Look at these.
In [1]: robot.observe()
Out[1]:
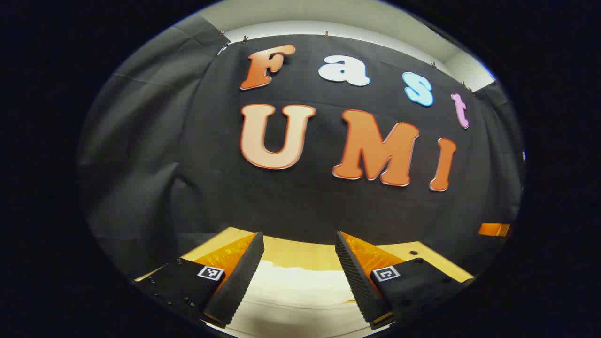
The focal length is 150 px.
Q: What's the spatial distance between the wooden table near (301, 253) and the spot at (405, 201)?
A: 53.6 centimetres
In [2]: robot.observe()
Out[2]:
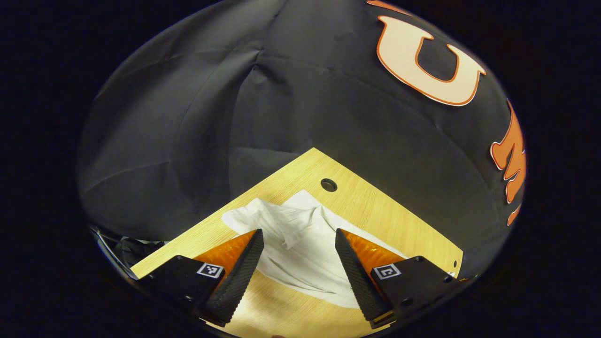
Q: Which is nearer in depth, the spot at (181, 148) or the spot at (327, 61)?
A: The spot at (327, 61)
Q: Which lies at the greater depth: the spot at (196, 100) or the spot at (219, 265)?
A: The spot at (196, 100)
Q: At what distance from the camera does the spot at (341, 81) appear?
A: 22.1 centimetres
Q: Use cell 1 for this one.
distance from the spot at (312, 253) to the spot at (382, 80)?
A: 97.7 centimetres
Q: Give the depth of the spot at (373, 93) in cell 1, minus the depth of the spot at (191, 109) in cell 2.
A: 25.6 centimetres
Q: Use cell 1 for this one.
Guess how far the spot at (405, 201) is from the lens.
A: 56.1 centimetres
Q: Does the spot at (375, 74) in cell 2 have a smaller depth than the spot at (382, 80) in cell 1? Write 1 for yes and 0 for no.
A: 1
